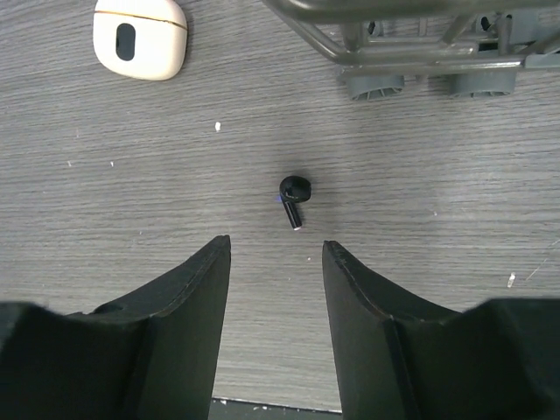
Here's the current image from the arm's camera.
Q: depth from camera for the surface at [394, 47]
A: roughly 9.4 cm
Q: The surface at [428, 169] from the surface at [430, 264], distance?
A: roughly 5.4 cm
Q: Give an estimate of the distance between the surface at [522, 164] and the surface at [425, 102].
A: roughly 5.8 cm
